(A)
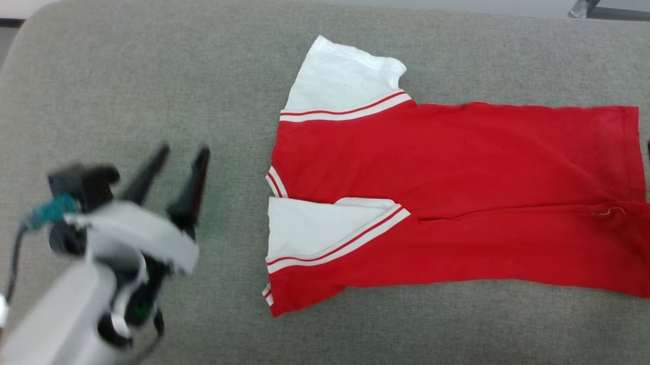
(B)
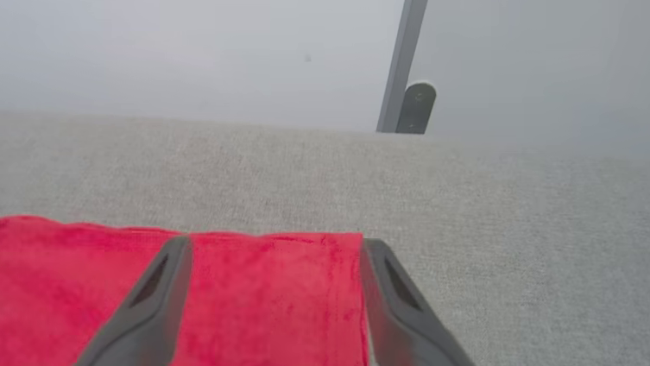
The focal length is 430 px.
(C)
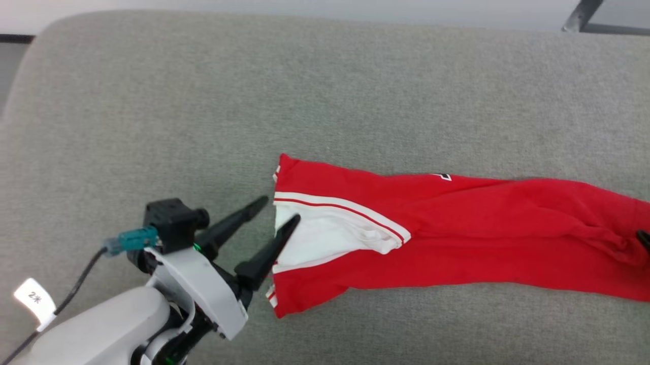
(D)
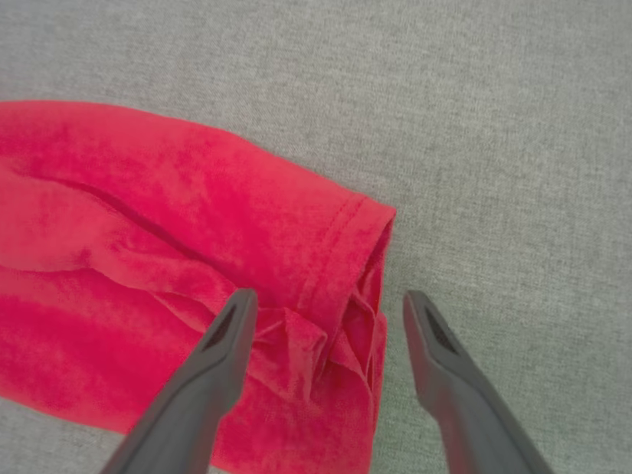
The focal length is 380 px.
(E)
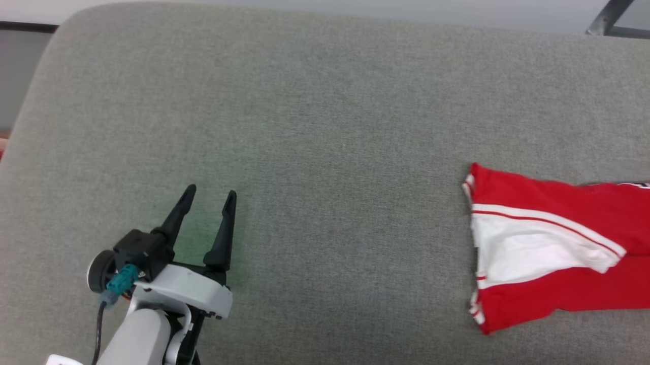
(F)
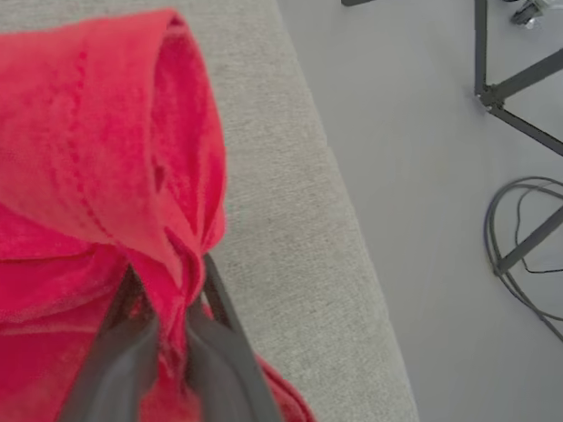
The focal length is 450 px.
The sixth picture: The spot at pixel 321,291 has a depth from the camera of twenty-four centimetres.
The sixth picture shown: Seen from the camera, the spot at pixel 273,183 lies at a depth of twenty-four centimetres.
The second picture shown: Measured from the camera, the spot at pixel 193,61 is fifty-three centimetres away.
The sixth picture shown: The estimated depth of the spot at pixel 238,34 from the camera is twenty-four centimetres.
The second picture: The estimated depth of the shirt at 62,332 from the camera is twenty centimetres.
